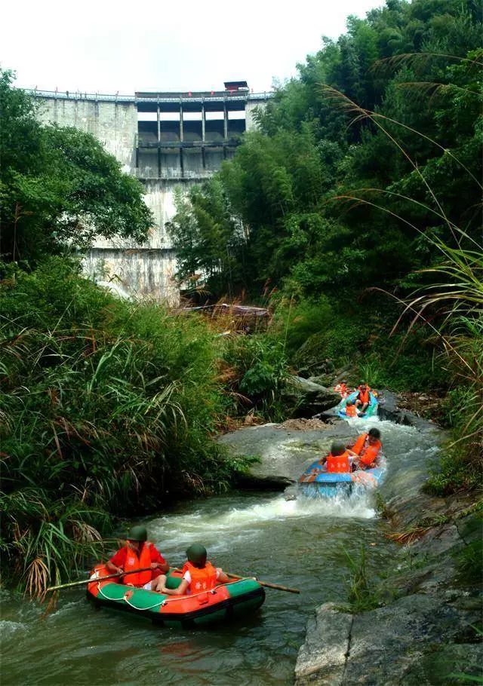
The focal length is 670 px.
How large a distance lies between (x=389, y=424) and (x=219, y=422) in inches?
134

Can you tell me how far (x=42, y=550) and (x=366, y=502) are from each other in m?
4.44

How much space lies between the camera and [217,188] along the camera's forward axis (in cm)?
2947

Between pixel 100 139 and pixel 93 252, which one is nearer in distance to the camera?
pixel 93 252

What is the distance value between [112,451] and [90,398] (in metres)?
0.68

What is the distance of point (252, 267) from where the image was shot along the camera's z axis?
92.6 feet

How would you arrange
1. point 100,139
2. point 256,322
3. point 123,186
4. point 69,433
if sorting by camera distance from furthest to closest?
point 100,139 > point 123,186 > point 256,322 > point 69,433

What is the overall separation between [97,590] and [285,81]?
40.6 m

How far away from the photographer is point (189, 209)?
2986cm

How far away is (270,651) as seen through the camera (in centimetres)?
484

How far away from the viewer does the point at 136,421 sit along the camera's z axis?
774 centimetres

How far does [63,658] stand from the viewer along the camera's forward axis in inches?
193

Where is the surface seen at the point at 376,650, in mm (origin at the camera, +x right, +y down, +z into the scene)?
(762, 1733, 3748)

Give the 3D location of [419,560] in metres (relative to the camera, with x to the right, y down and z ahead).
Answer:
(1.48, 1.81, 5.55)

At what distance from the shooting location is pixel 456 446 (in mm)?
6887

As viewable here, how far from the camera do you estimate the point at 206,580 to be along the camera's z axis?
553 cm

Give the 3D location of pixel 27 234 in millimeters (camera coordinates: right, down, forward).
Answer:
(-4358, -2206, 13578)

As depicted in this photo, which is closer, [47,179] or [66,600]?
[66,600]

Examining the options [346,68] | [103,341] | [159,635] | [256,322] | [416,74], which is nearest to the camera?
[416,74]

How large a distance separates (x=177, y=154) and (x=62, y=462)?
43631mm

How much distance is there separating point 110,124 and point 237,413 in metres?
39.3

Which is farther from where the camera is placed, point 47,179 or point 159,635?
point 47,179

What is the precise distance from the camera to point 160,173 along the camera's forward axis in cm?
4747
